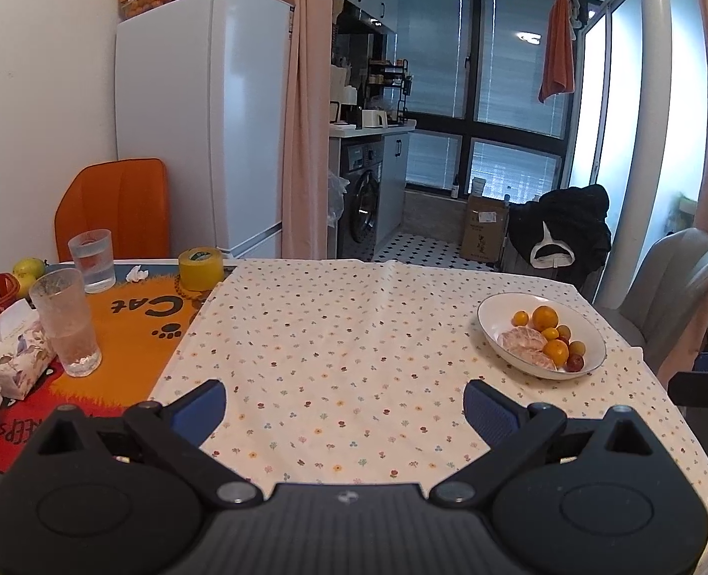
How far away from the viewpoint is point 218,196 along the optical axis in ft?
3.486

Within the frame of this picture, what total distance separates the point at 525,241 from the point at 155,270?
4.143 feet

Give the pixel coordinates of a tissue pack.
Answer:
[17, 354]

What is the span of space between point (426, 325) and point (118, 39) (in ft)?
4.585

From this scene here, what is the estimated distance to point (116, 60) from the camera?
0.958 m

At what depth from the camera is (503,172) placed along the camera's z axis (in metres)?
2.781

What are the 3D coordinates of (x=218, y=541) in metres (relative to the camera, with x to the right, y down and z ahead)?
(-0.021, 0.039, 0.044)

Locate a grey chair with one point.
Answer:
(676, 286)

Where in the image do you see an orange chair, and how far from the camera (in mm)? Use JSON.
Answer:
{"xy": [115, 208], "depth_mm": 1029}

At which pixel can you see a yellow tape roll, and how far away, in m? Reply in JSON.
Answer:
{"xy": [201, 268], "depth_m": 0.593}

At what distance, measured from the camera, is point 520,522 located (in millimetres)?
48

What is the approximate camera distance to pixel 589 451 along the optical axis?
6.4cm

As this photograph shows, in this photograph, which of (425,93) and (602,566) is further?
(425,93)

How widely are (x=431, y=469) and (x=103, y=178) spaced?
1.287 metres

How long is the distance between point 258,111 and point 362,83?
6.504 feet

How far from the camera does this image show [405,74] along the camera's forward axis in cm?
260.5

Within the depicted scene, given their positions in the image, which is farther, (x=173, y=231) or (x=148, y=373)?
(x=173, y=231)

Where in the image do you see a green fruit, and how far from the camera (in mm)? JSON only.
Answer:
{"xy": [27, 267], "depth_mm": 545}

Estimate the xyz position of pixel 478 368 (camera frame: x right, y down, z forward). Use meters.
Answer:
(0.164, 0.106, 0.465)

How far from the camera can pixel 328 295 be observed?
0.615m

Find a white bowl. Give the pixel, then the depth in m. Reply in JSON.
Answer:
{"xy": [493, 311], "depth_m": 0.550}

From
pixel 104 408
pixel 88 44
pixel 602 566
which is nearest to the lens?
pixel 602 566

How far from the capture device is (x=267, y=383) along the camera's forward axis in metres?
0.417
